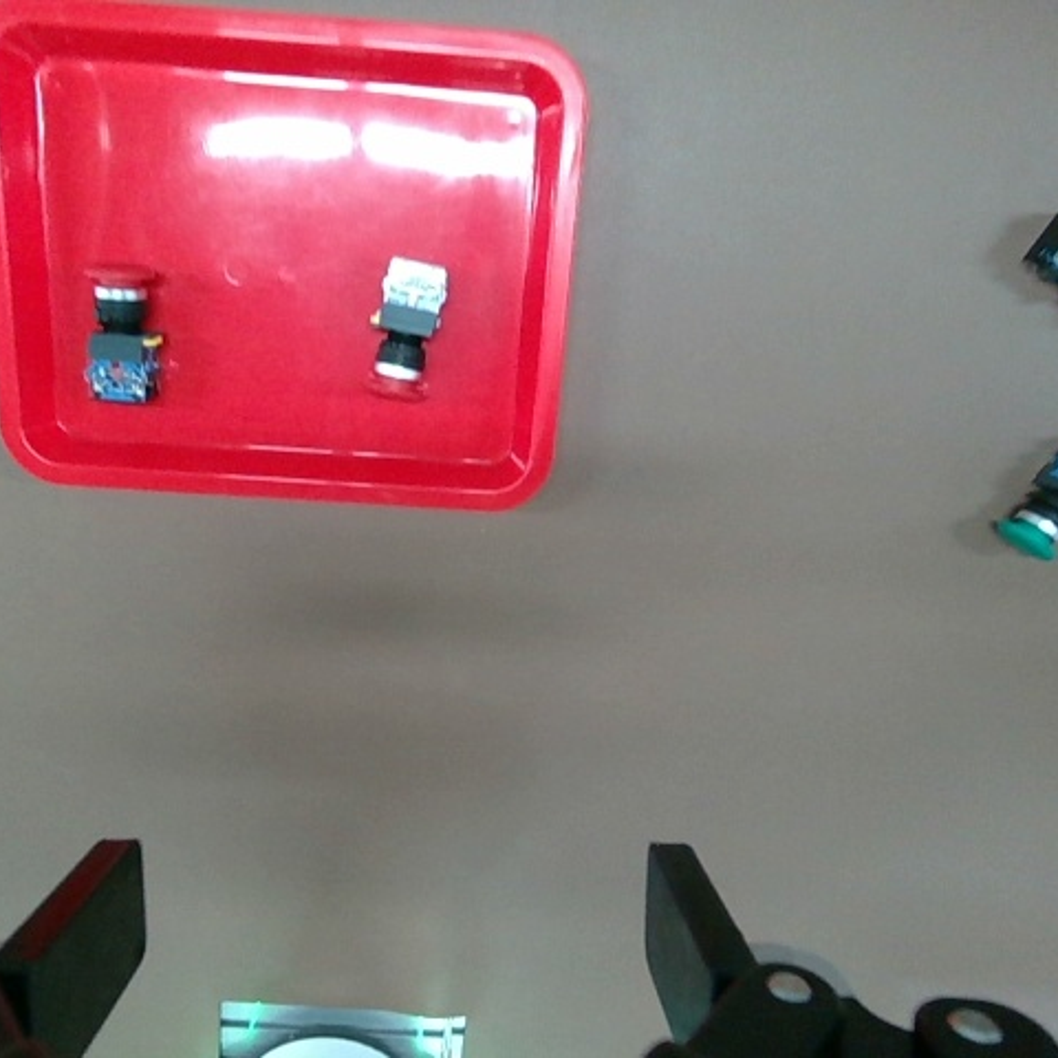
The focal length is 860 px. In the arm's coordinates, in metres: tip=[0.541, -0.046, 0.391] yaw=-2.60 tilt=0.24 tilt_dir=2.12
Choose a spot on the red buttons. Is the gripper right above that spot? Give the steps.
Red buttons: at (124, 342)
Spot straight below the gripper: (432, 434)
Offset right in the image ≈ -0.176 m
Offset up in the image ≈ 0.065 m
Image right, in the arm's axes = (cos(yaw), sin(yaw)) = (cos(-2.60), sin(-2.60)) = (-0.857, -0.516)
Image up, in the arm's axes = (-sin(yaw), cos(yaw)) = (0.516, -0.857)
Move = offset right × image right + offset up × image up = -0.176 × (-0.857, -0.516) + 0.065 × (0.516, -0.857) = (0.184, 0.035) m
Target = tip + move = (0.541, -0.046) + (0.184, 0.035) = (0.725, -0.011) m
Length of the move = √(0.184² + 0.035²) = 0.187 m
Lined up (within 0.02 m)? 0.187 ≥ 0.02, so no
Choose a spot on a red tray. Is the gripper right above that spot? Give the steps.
Red tray: at (267, 472)
Spot straight below the gripper: (432, 434)
Offset right in the image ≈ -0.101 m
Offset up in the image ≈ -0.016 m
Image right, in the arm's axes = (cos(yaw), sin(yaw)) = (cos(-2.60), sin(-2.60)) = (-0.857, -0.516)
Image up, in the arm's axes = (-sin(yaw), cos(yaw)) = (0.516, -0.857)
Move = offset right × image right + offset up × image up = -0.101 × (-0.857, -0.516) + (-0.016) × (0.516, -0.857) = (0.078, 0.066) m
Target = tip + move = (0.541, -0.046) + (0.078, 0.066) = (0.619, 0.020) m
Length of the move = √(0.078² + 0.066²) = 0.102 m
Lined up (within 0.02 m)? 0.102 ≥ 0.02, so no
